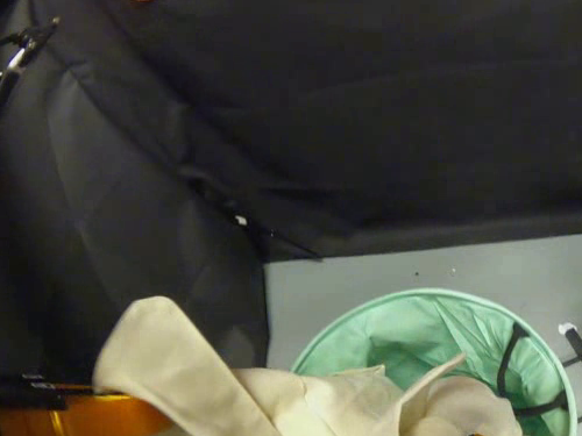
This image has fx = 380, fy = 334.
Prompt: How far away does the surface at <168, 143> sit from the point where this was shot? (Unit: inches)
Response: Approximately 37.4 inches.

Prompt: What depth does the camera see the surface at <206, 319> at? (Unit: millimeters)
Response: I'd say 994 millimeters.

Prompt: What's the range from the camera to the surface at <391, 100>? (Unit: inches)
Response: Looks like 28.6 inches.

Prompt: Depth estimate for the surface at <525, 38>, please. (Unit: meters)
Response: Roughly 0.527 meters from the viewpoint.

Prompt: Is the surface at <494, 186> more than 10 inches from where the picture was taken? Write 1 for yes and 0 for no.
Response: 1

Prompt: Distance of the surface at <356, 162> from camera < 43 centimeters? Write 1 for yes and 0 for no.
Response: 0

